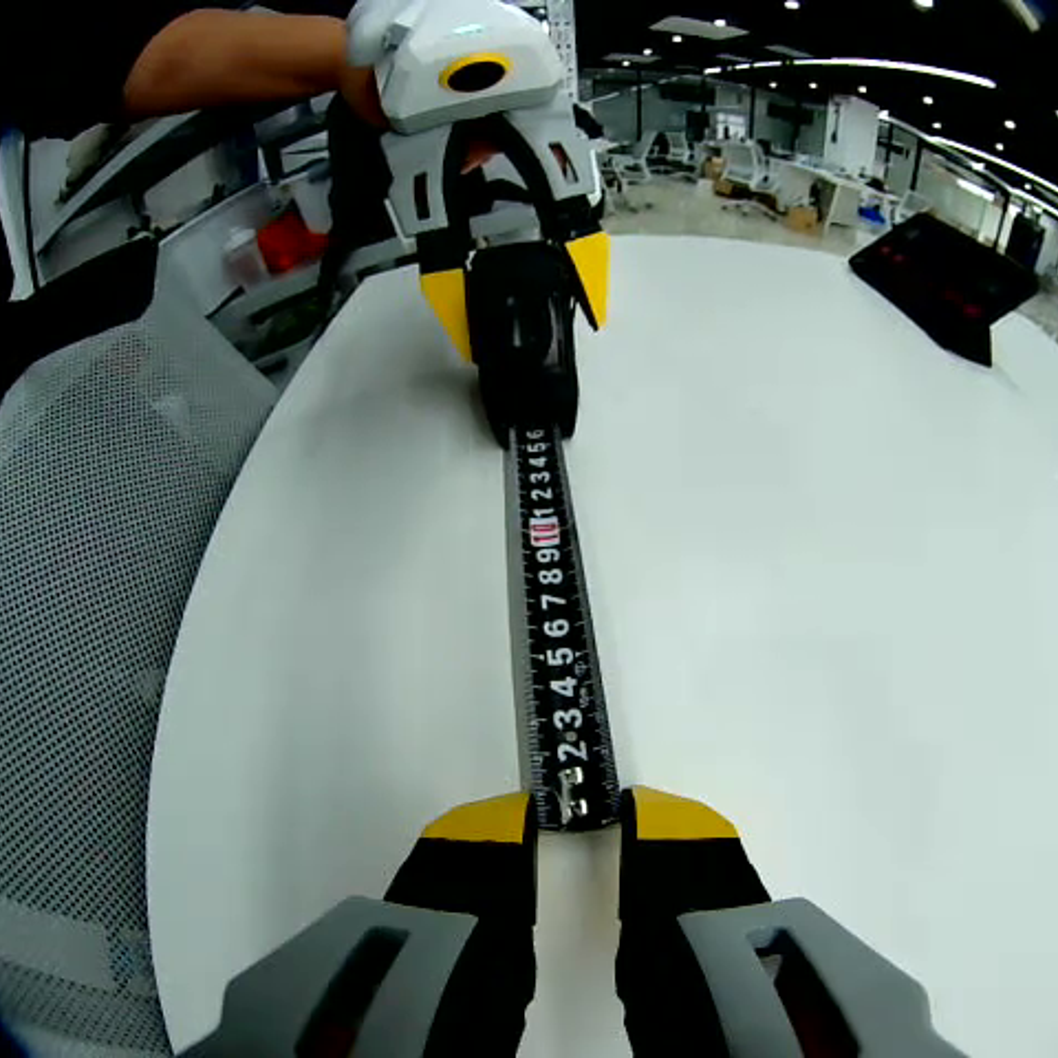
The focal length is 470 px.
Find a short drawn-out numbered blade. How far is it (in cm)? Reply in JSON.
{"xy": [571, 776], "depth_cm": 11.7}
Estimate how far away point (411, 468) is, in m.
0.215
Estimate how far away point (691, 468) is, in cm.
20.3
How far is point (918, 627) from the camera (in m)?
0.151
